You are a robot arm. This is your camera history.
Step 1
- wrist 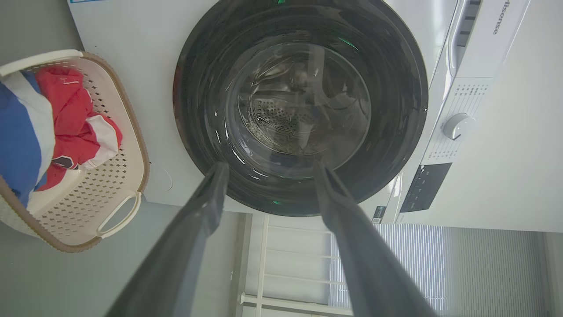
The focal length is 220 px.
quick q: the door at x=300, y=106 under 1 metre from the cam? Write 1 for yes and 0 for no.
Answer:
1
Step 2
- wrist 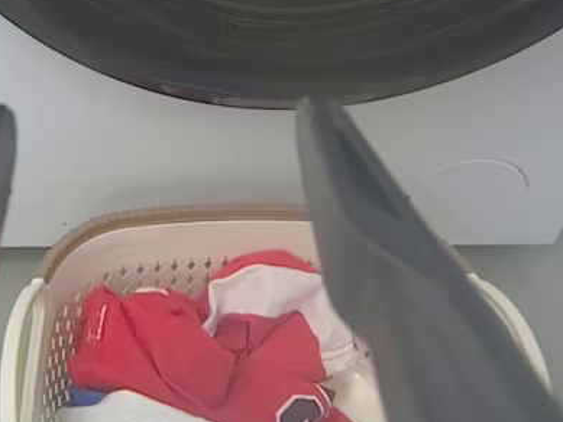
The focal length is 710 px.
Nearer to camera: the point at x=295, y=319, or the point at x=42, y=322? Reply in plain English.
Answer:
Going with the point at x=42, y=322.
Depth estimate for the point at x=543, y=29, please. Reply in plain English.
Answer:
Estimated at 0.450 metres.
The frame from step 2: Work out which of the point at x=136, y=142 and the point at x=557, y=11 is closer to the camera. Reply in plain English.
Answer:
The point at x=557, y=11 sits closer.
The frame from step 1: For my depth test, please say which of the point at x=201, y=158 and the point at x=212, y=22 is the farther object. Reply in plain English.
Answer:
That's the point at x=201, y=158.
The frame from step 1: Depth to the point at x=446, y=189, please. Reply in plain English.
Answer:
Roughly 0.547 metres.
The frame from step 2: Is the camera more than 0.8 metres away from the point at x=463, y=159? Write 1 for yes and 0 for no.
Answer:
0
